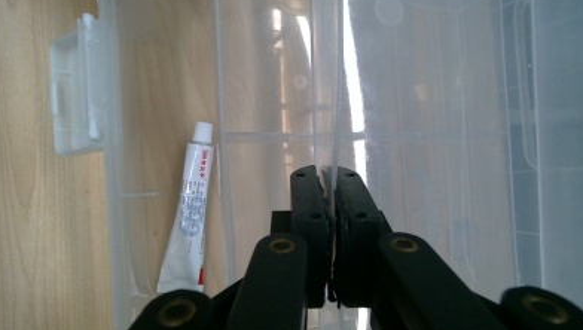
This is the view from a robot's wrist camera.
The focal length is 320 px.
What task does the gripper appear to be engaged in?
The gripper appears to be positioned to pick up or place an item in the clear plastic container.
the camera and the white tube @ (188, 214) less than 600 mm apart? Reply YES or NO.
YES.
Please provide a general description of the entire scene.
A black gripper with its jaws close together is positioned over a clear plastic container resting on a light wood-grain surface. A white tube with a white cap and red markings lies toward the left side of the container. Bright reflections are visible on the transparent plastic.
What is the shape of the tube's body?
The body of the tube is elongated and widens toward a flat end opposite the cap.
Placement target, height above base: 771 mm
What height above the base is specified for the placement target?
771 mm
